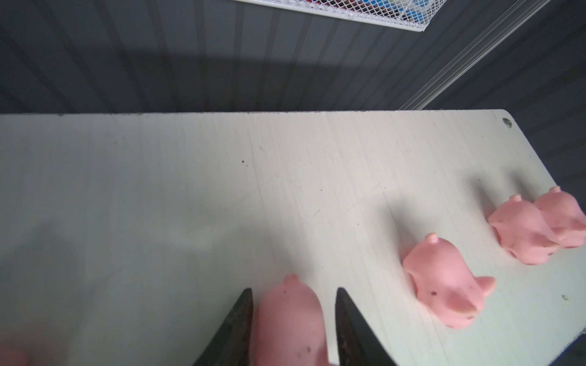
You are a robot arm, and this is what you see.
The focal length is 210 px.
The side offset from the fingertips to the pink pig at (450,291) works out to 3.4 inches right.
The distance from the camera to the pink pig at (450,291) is 4.3 inches.
